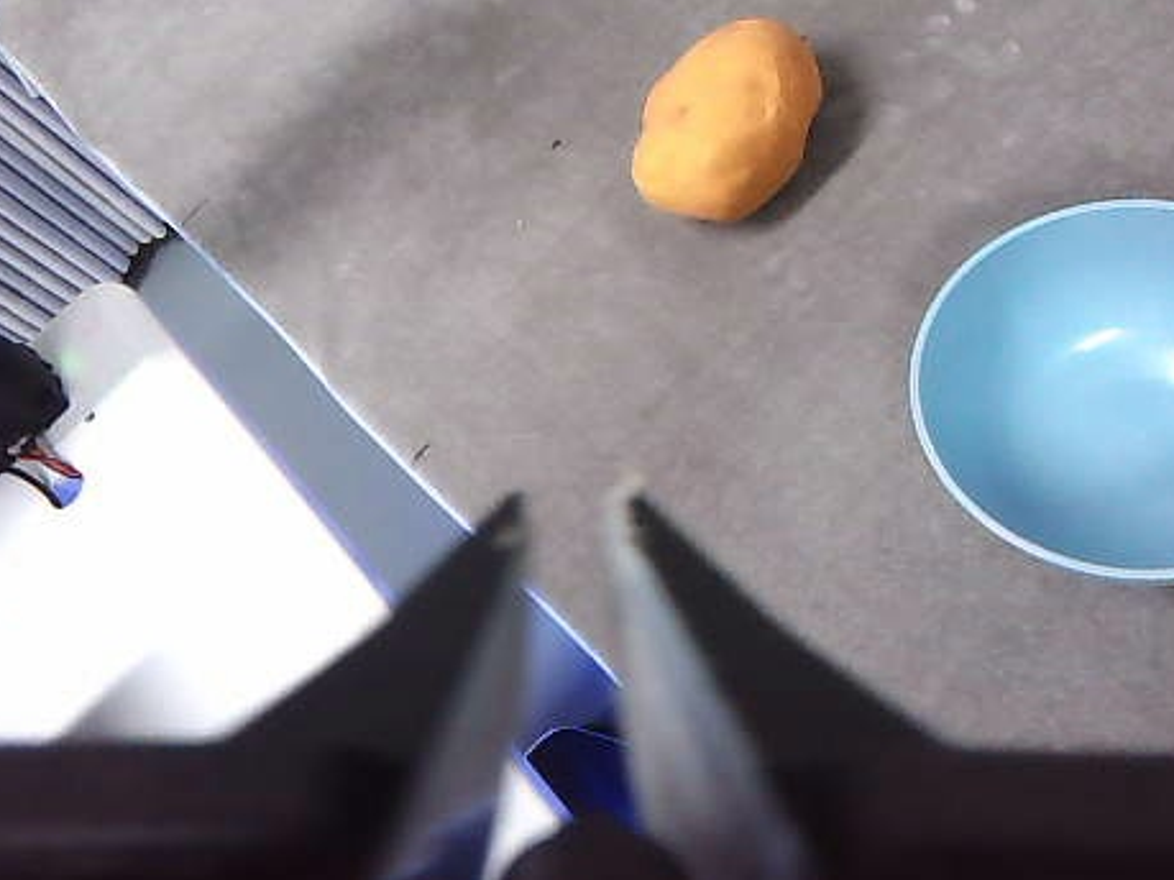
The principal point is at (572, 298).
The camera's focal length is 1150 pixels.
Q: xyz of the potato relative to the camera, in inches, axes x right, y down, z forward.
A: (2.4, -2.9, 17.5)
